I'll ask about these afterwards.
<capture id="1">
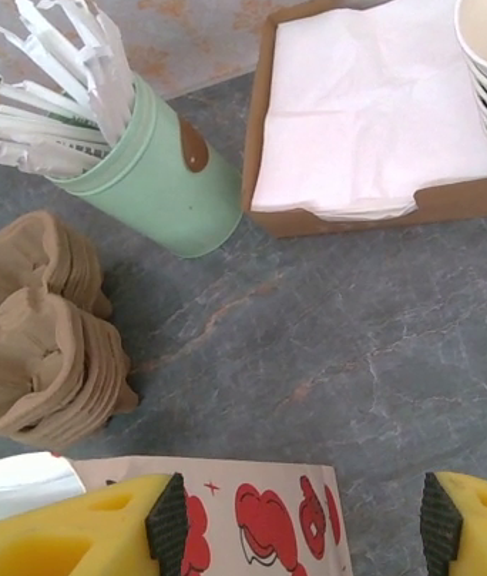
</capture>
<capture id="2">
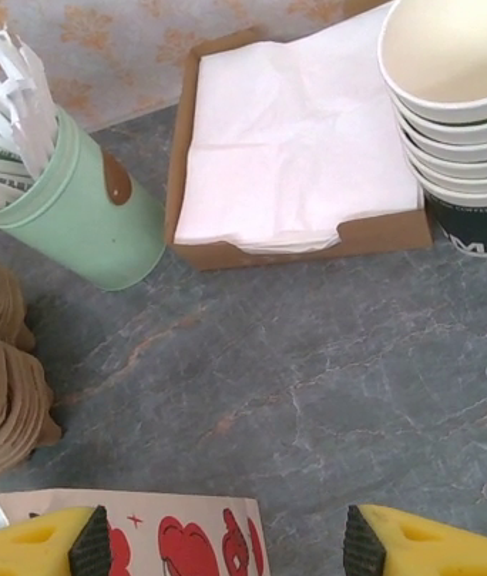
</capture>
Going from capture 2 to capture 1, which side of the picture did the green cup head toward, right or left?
right

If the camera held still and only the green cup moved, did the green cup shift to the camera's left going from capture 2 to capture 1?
no

